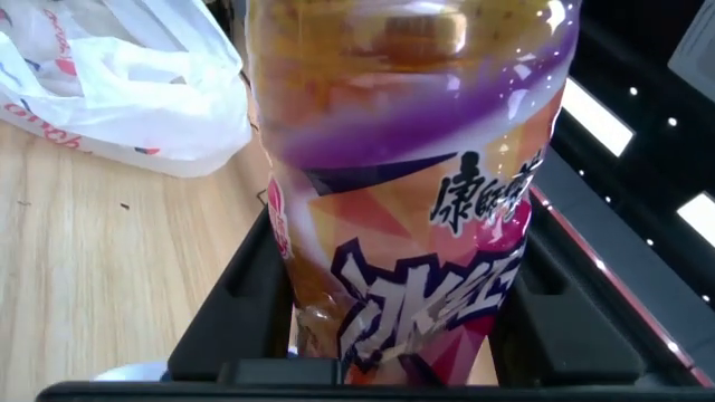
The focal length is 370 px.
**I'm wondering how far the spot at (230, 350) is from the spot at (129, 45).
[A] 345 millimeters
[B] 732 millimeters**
A

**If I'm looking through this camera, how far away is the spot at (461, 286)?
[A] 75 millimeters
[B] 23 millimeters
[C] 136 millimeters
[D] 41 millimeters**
A

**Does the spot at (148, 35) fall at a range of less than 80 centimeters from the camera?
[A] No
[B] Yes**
B

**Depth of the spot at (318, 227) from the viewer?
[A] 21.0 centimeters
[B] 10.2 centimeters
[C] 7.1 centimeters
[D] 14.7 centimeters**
C

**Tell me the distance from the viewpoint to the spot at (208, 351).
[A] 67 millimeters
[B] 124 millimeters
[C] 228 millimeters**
A

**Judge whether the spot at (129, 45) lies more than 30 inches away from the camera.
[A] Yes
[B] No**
B

